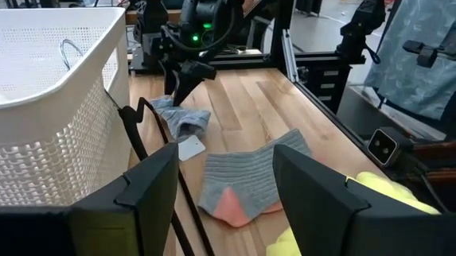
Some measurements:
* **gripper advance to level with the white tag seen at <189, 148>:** 29.8 centimeters.
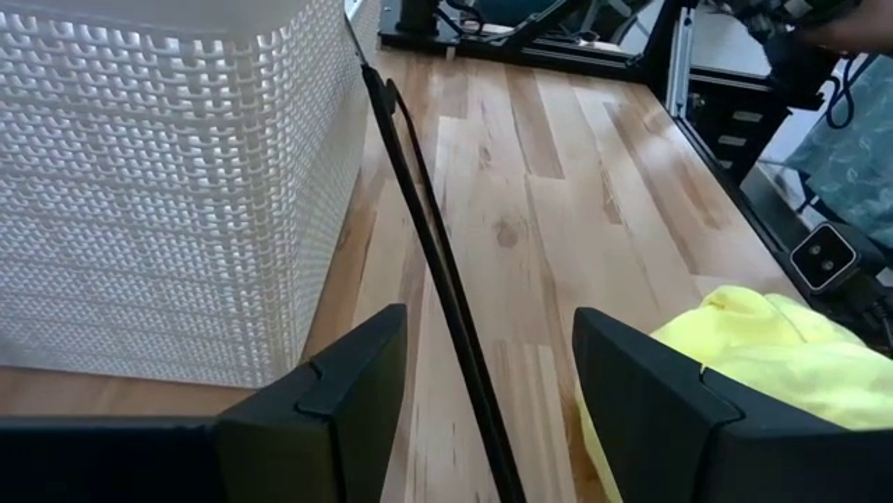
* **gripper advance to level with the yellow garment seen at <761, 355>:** 10.5 centimeters.
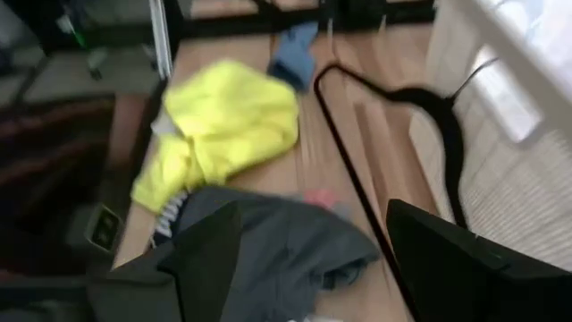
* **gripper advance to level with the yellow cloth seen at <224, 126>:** 27.4 centimeters.
